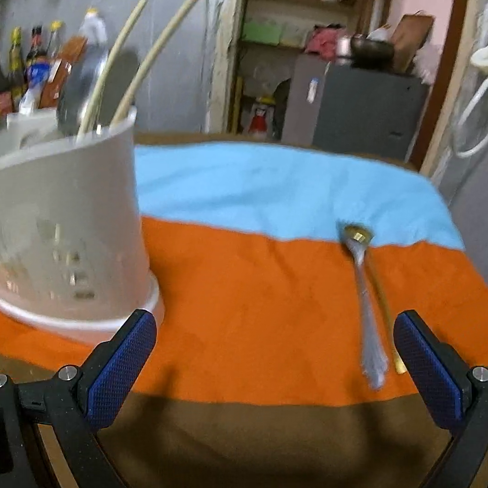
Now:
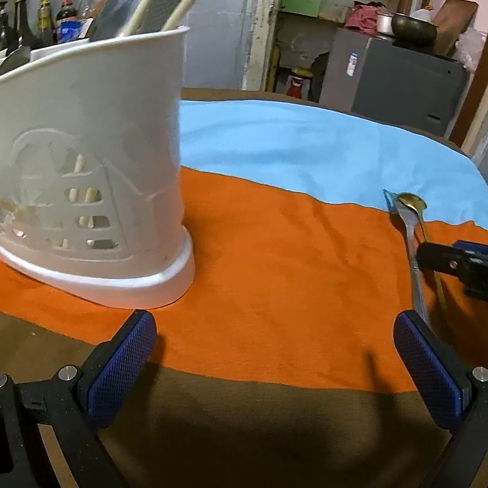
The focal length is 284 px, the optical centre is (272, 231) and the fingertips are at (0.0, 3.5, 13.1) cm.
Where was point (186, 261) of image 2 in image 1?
[155, 302]
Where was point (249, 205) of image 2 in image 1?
[208, 248]
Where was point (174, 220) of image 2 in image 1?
[141, 271]
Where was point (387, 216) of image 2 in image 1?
[337, 247]
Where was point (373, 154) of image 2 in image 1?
[324, 187]
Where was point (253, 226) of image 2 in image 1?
[212, 267]
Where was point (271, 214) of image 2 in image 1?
[228, 254]
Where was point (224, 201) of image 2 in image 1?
[185, 246]
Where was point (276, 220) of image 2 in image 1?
[233, 260]
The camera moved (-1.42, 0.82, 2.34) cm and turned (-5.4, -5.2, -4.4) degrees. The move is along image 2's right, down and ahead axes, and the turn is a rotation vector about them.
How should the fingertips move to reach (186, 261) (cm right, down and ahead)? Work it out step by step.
Match in image 1: (155, 302)
Lens distortion: too large to triangulate
Depth ≈ 14.4 cm
Right of the camera = (x − centre x) × depth ÷ focal length = (186 − 272) × 14.4 ÷ 284 = -4.4 cm
Down from the camera = (y − centre y) × depth ÷ focal length = (261 − 231) × 14.4 ÷ 284 = 1.5 cm
From the fingertips = (right, down, depth) − fingertips = (-4.4, 1.5, 14.4) − (0.0, 3.5, 13.1) = (-4.4, -2.0, 1.3) cm
Between the fingers? no
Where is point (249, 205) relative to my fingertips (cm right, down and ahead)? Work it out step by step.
Match in image 1: (208, 248)
Lens distortion: too large to triangulate
Depth ≈ 20.7 cm
Right of the camera = (x − centre x) × depth ÷ focal length = (249 − 272) × 20.7 ÷ 284 = -1.7 cm
Down from the camera = (y − centre y) × depth ÷ focal length = (205 − 231) × 20.7 ÷ 284 = -1.9 cm
From the fingertips = (right, down, depth) − fingertips = (-1.7, -1.9, 20.7) − (0.0, 3.5, 13.1) = (-1.7, -5.4, 7.6) cm
Between the fingers? no
